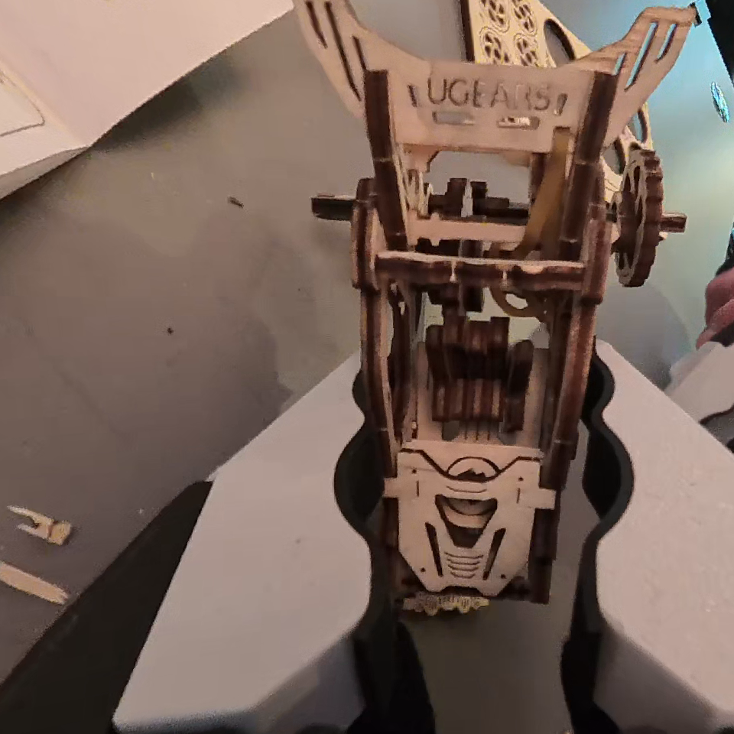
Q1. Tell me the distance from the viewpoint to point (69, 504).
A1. 12.2 cm.

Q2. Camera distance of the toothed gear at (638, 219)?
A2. 11.5 cm.

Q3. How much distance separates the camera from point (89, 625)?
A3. 7.6 cm.

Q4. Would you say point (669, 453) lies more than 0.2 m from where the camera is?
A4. No.

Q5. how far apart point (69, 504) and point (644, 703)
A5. 10.3 cm.

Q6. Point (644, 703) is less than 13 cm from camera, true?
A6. Yes.

